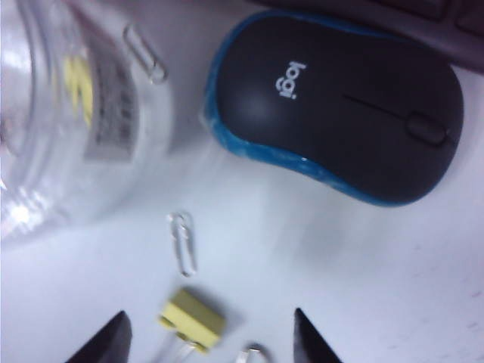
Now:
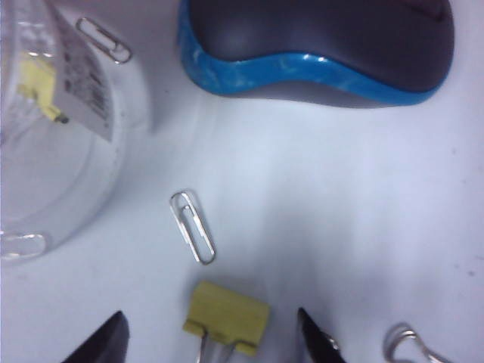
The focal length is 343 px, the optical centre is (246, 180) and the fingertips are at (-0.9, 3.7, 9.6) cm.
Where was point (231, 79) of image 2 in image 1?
[238, 149]
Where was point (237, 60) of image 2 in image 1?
[244, 140]
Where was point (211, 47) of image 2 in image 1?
[227, 121]
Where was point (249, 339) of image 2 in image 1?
[204, 343]
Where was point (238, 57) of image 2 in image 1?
[246, 138]
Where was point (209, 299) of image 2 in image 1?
[181, 305]
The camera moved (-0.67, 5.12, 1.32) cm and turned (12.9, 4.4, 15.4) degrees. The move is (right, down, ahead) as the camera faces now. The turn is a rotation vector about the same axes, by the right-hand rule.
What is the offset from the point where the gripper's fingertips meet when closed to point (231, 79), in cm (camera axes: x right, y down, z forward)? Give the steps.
In image 1: (238, 149)
Lens distortion: small
With the camera's turn undone = (238, 149) rotated by (-12.9, -4.4, -15.4) degrees = (214, 233)
Parallax in y = 233 - 79 = 154 px
Pixels from centre = 233 - 180 = 53 px
Depth = (focal length · move down - pixels from centre · move ahead) / parallax = (343 · 5.12 - 53 · 1.32) / 154 = (1756.16 - 69.96) / 154 = 1686.2 / 154 = 10.9 cm
Right of the camera = (x - centre x) · depth / focal length = (231 - 246) · 10.9 / 343 = -0.5 cm
Down from the camera = (y - centre y) · depth / focal length = (79 - 180) · 10.9 / 343 = -3.2 cm
From the fingertips = (right, down, depth) - fingertips = (-0.5, -3.2, 10.9) - (-0.9, 3.7, 9.6) = (0.4, -6.9, 1.3) cm
Between the fingers? no
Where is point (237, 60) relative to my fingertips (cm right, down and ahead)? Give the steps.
In image 1: (244, 140)
Lens distortion: small
With the camera's turn undone = (244, 140) rotated by (-12.9, -4.4, -15.4) degrees = (218, 222)
Parallax in y = 222 - 60 = 162 px
Pixels from centre = 222 - 180 = 42 px
Depth = (focal length · move down - pixels from centre · move ahead) / parallax = (343 · 5.12 - 42 · 1.32) / 162 = (1756.16 - 55.44) / 162 = 1700.72 / 162 = 10.5 cm
Right of the camera = (x - centre x) · depth / focal length = (237 - 246) · 10.5 / 343 = -0.3 cm
Down from the camera = (y - centre y) · depth / focal length = (60 - 180) · 10.5 / 343 = -3.7 cm
From the fingertips = (right, down, depth) - fingertips = (-0.3, -3.7, 10.5) - (-0.9, 3.7, 9.6) = (0.6, -7.4, 0.9) cm
Between the fingers? no
